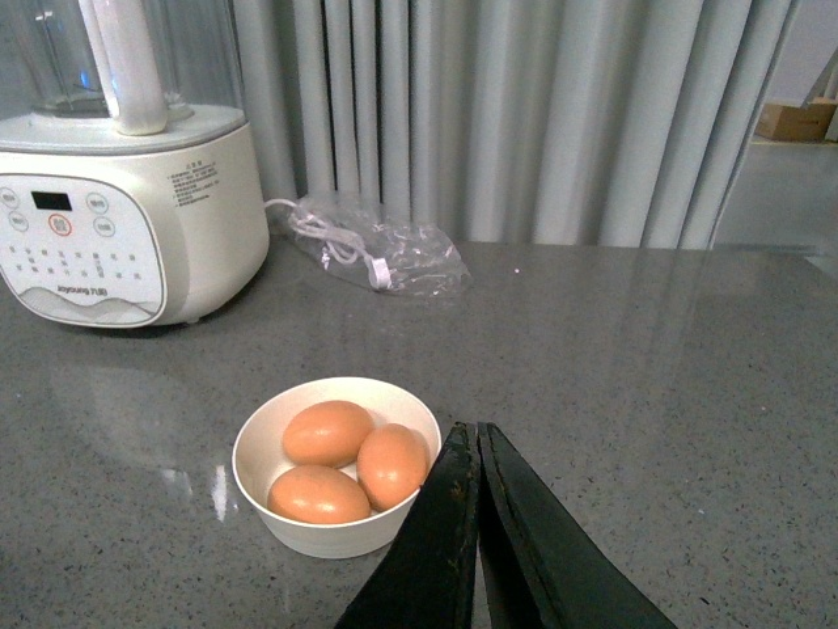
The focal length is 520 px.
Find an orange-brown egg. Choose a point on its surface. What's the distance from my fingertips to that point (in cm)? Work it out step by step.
Where the fingertips would meet: pixel (460, 438), depth ≈ 10.0 cm
Orange-brown egg: pixel (327, 433), depth ≈ 32.1 cm
Forward = object depth − fingertip depth = 32.1 − 10.0 = 22.1 cm
Right of the fingertips ≈ -6.4 cm
Down from the fingertips ≈ 4.7 cm
Distance = √(forward² + right² + down²) = √(22.1² + (-6.4)² + 4.7²) = 23.5 cm
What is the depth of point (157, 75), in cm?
39.7
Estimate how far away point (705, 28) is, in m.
0.55
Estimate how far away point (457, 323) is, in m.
0.52
